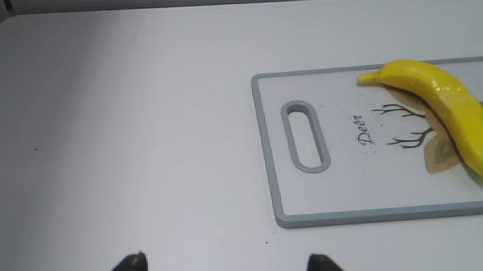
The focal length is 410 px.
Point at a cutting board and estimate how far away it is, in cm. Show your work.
Location: (283, 163)
Edge pixels: (263, 153), (447, 137)
Size in pixels = √((447 − 263)² + (153 − 137)²) = 185 px
Actual size ≈ 19.8 cm
Depth = focal length × actual size ÷ size in pixels = 410 × 19.8 ÷ 185 = 43.9 cm
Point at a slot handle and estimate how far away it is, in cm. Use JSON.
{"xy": [305, 136], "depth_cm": 46.1}
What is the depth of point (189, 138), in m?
0.470
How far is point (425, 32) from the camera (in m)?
0.582
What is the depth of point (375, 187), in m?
0.409
